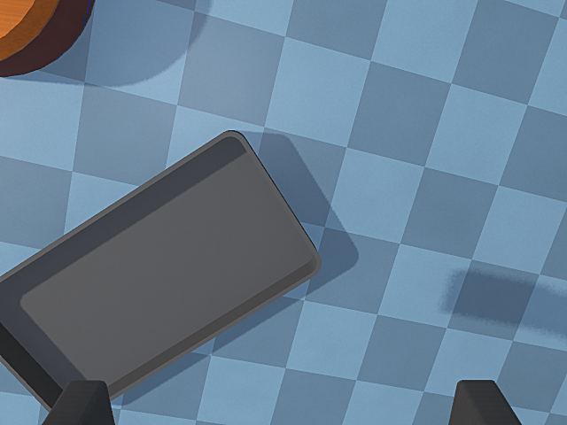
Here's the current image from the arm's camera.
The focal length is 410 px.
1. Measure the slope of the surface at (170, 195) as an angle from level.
0 degrees
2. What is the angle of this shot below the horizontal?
76 degrees
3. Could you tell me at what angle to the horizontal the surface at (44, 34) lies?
90 degrees
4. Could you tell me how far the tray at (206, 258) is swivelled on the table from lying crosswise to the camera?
32 degrees
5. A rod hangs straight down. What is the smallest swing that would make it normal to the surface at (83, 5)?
90 degrees
